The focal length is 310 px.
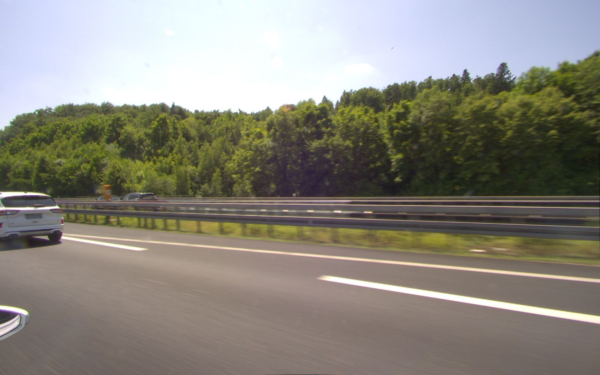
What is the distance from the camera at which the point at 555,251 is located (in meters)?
7.92

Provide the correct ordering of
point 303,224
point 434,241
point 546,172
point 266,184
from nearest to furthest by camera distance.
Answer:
point 434,241, point 303,224, point 546,172, point 266,184

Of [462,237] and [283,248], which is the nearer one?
[283,248]

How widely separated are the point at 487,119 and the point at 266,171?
2866 cm

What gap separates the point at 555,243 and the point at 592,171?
3189 centimetres

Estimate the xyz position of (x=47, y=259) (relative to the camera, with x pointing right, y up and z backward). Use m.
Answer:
(-6.19, -1.55, -7.50)

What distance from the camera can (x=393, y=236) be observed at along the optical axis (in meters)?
10.0

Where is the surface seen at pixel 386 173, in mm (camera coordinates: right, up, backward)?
(11442, 2479, -40988)

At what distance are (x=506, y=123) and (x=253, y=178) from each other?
94.3 ft

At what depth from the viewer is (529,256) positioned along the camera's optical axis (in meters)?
7.90

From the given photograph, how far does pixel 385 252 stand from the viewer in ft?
27.4

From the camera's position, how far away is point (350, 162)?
40.5 meters

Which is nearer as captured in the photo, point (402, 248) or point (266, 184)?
point (402, 248)

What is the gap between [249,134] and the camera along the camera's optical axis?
44155 mm

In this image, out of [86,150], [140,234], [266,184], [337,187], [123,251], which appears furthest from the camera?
[86,150]

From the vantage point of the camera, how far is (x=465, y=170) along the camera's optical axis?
33522 millimetres

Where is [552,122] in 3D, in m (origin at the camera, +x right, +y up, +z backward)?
(25.27, 6.81, -30.77)

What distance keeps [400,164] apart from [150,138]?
6728 cm

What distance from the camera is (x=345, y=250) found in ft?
28.5

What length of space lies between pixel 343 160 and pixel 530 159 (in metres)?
21.8

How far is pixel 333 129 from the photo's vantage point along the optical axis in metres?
39.1

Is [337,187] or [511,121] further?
[337,187]

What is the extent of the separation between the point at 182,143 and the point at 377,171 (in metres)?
54.4
